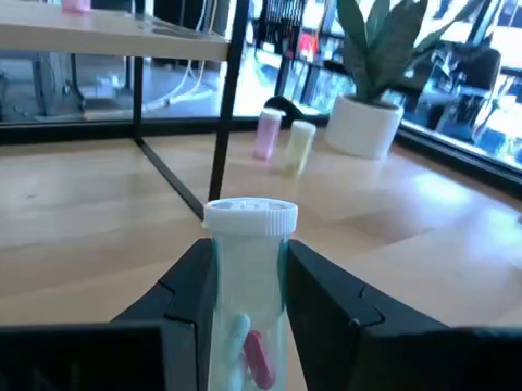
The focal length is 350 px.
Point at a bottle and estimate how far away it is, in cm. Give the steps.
Location: (303, 129)
Endpoints: (292, 175), (305, 122)
Span in pixels = sqrt((305 - 292)^2 + (175 - 122)^2) = 55 px
Actual span: about 6.4 cm
Depth = focal length * actual span / span in pixels = 350 * 6.4 / 55 = 40.7 cm
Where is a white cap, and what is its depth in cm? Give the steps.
Location: (240, 216)
Endpoints: (204, 216), (296, 216)
Span in pixels = 296 - 204 = 92 px
Actual span: about 2.5 cm
Depth = focal length * actual span / span in pixels = 350 * 2.5 / 92 = 9.5 cm
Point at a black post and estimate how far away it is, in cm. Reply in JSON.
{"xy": [236, 48], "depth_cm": 23.7}
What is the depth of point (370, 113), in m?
0.489
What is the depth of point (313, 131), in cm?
39.7
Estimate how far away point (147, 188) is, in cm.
35.2
